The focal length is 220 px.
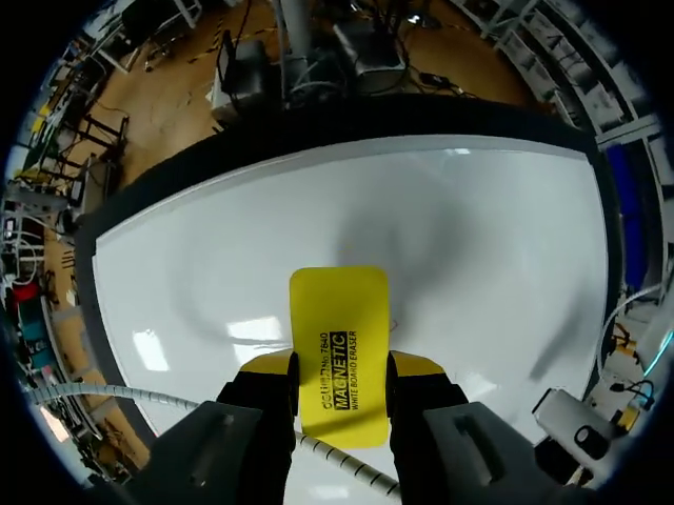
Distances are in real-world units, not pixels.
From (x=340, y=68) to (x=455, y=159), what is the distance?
872 mm

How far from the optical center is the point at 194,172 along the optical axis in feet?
0.58

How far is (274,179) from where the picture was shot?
0.18 metres

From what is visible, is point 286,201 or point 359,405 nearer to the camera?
point 359,405

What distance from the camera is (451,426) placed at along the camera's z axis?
0.141ft

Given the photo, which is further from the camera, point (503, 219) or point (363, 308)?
point (503, 219)

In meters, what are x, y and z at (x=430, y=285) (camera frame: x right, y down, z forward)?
(0.076, 0.024, 0.180)

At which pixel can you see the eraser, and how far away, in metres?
(338, 316), 0.096 metres

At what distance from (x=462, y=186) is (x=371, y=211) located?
9.4cm

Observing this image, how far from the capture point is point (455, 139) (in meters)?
0.18

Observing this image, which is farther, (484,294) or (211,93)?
(211,93)

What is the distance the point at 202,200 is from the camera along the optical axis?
0.573ft

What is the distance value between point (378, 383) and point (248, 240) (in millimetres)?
149

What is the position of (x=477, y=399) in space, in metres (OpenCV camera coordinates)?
(0.158, 0.166, 0.184)

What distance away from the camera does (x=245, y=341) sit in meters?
0.18

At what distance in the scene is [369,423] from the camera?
0.09 m

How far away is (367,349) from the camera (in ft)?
0.31

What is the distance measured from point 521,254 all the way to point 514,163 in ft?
0.34
